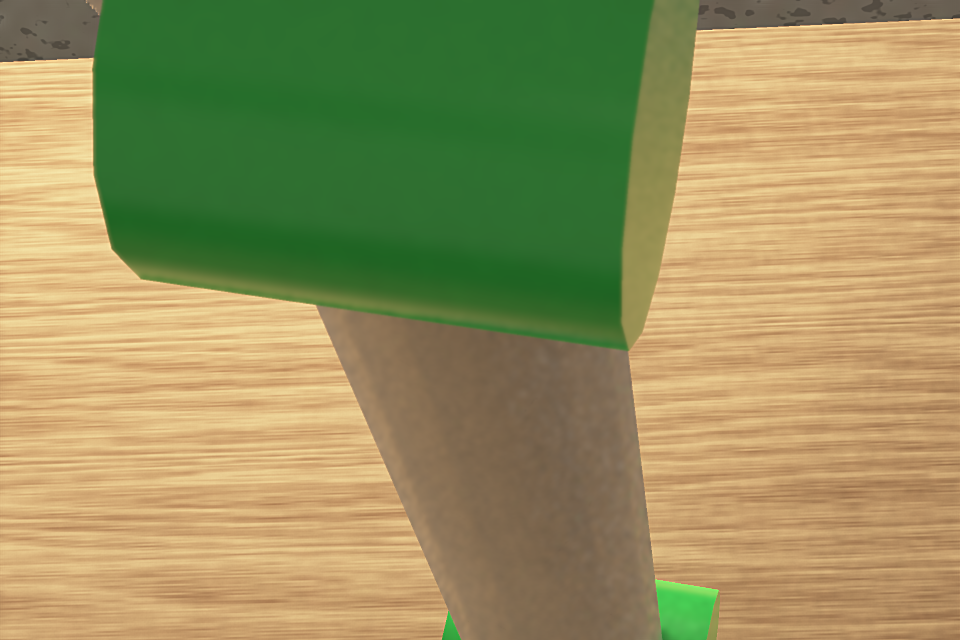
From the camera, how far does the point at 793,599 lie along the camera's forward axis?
78.3cm

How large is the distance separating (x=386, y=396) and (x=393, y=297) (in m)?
0.063

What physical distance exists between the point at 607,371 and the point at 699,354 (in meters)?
0.480

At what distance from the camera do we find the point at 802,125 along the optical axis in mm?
876

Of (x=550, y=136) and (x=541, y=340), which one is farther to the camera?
(x=541, y=340)

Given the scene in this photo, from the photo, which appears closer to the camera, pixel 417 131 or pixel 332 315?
pixel 417 131

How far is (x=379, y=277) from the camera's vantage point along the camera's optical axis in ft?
0.905

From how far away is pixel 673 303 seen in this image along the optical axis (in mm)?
843

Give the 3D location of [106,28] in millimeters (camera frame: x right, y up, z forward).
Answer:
(-45, 35, 268)

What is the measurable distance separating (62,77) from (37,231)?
74 millimetres

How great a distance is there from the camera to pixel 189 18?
26.6 centimetres

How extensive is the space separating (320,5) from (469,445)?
10.6 centimetres

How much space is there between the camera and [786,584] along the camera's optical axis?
785mm

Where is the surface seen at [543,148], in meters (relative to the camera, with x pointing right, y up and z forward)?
(0.007, 0.020, 0.259)

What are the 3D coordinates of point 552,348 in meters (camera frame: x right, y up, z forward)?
(0.011, -0.004, 0.326)

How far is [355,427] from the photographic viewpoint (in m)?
0.829

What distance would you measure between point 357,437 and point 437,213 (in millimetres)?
566

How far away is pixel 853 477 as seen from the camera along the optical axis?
0.803 meters

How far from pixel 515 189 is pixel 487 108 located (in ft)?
0.033

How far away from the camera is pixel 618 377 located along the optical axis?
0.369 meters

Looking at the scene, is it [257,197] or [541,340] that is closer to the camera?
[257,197]
